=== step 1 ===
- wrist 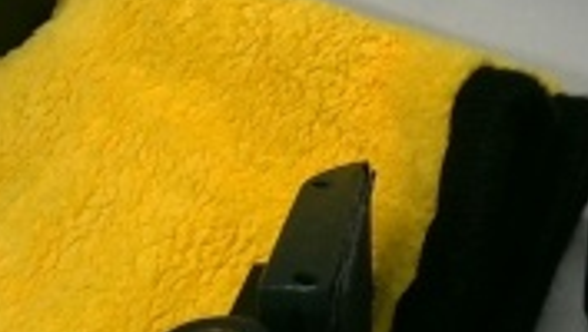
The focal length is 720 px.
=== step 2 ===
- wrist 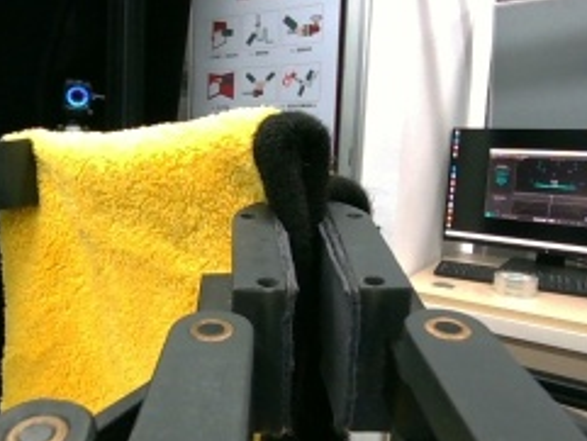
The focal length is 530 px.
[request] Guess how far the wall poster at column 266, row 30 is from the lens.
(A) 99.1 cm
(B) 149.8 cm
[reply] (B) 149.8 cm
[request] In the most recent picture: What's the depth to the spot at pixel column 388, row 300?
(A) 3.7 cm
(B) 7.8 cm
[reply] (B) 7.8 cm
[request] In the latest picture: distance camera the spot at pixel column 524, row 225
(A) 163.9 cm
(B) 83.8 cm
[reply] (A) 163.9 cm
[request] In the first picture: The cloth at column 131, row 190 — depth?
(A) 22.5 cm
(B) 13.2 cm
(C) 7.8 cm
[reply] (B) 13.2 cm
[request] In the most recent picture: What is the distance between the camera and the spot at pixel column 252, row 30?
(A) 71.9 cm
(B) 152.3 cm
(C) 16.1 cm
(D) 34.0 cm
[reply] (B) 152.3 cm
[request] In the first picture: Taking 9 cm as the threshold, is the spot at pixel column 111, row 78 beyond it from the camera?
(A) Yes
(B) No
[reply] (A) Yes
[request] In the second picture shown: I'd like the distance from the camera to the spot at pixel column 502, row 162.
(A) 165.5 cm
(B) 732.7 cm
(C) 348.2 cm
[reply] (A) 165.5 cm
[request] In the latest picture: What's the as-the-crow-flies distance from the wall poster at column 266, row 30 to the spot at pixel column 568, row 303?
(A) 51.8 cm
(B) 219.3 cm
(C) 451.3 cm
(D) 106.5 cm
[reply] (D) 106.5 cm
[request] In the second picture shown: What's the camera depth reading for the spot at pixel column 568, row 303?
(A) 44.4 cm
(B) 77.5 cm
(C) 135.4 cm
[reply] (C) 135.4 cm
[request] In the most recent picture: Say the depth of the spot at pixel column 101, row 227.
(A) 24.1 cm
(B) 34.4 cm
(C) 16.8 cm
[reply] (C) 16.8 cm
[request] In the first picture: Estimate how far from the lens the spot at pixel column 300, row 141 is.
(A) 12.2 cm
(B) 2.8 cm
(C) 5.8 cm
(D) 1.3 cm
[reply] (A) 12.2 cm
